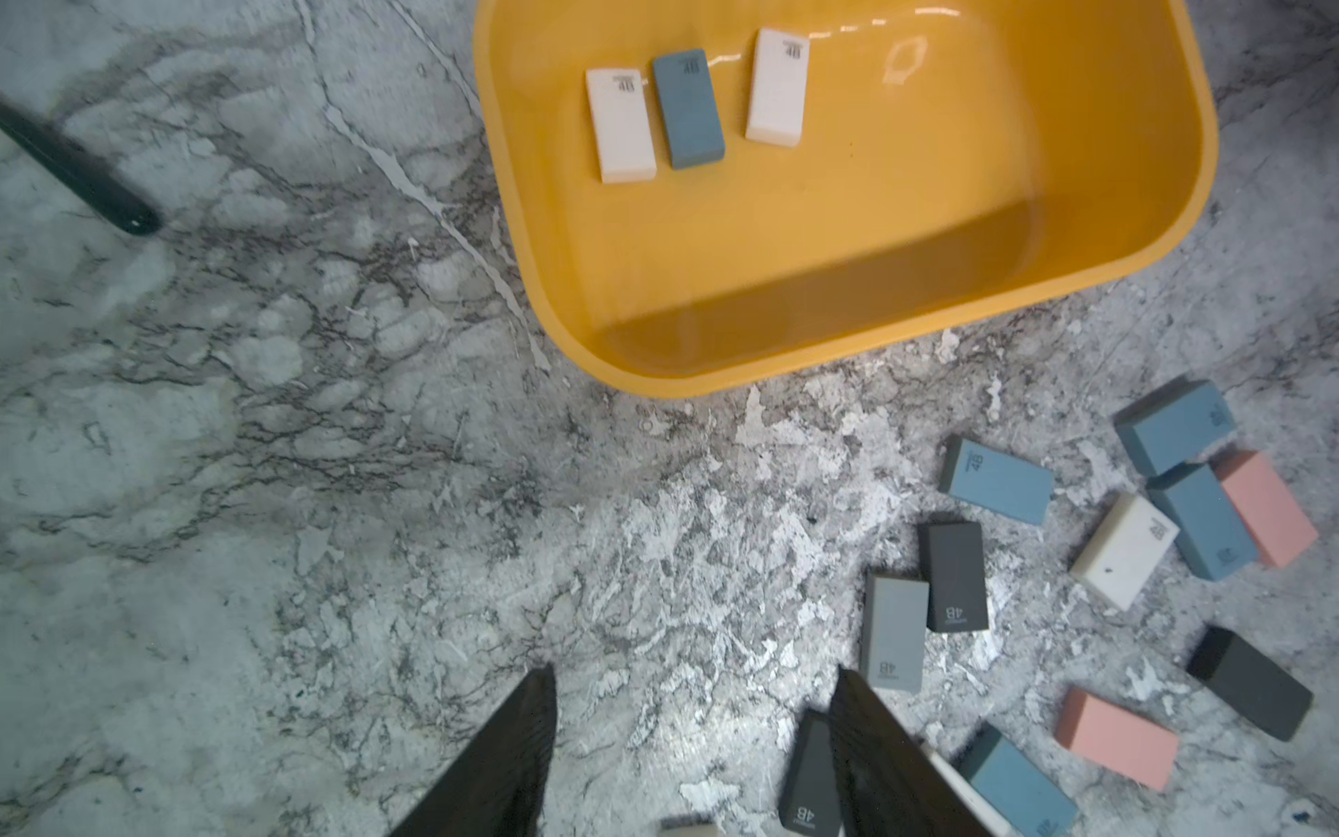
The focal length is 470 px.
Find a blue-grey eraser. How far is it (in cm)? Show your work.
Pixel: (681, 71)
Edges: (662, 114), (716, 103)
Size in pixels = √((716 − 662)² + (114 − 103)²) = 55 px
Actual size ≈ 2.4 cm
Depth = focal length × actual size ÷ size in pixels = 470 × 2.4 ÷ 55 = 20.5 cm
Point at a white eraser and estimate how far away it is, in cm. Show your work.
Pixel: (616, 94)
Edges: (595, 128), (648, 120)
Size in pixels = √((648 − 595)² + (128 − 120)²) = 54 px
Actual size ≈ 2.4 cm
Depth = focal length × actual size ÷ size in pixels = 470 × 2.4 ÷ 54 = 20.9 cm
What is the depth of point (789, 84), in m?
0.209
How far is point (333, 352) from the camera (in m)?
0.209
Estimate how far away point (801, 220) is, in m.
0.215
